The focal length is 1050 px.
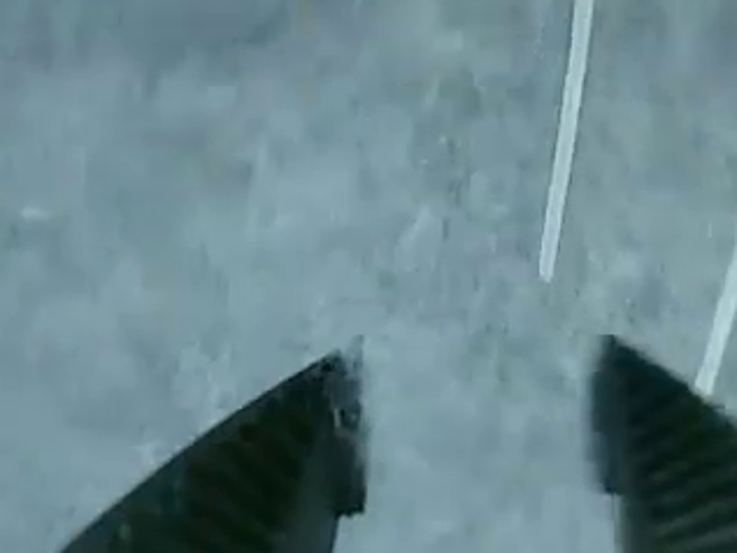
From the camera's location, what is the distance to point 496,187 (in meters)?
0.20

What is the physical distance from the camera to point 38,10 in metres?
0.21

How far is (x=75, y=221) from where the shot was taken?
0.727 ft

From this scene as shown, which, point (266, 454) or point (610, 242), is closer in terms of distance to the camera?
point (266, 454)

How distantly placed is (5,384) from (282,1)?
0.10 metres

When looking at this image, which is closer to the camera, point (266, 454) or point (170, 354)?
point (266, 454)

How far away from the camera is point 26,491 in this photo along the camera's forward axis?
0.776 feet

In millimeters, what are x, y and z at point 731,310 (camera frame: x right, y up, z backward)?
(69, -6, -196)

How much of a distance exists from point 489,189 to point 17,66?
3.94 inches

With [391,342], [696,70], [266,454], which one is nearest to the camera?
[266,454]

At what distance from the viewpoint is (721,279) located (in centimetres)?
19.6

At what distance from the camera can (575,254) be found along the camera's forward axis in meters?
0.20

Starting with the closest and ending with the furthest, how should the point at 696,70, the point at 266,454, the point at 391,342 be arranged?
the point at 266,454 → the point at 696,70 → the point at 391,342

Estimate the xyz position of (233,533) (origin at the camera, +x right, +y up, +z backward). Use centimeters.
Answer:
(-1.3, -2.4, -10.3)

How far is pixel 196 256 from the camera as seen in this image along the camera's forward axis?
0.713ft

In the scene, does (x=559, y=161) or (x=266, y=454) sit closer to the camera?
(x=266, y=454)

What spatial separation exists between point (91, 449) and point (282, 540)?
13.9 cm

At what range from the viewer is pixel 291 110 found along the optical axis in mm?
207

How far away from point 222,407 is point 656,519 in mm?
137

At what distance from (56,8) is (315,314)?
0.08 m

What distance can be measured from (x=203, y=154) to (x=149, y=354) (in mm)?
44

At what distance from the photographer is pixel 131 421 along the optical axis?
0.748 ft

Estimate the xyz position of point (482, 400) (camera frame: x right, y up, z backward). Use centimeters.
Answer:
(2.3, -2.5, -21.1)
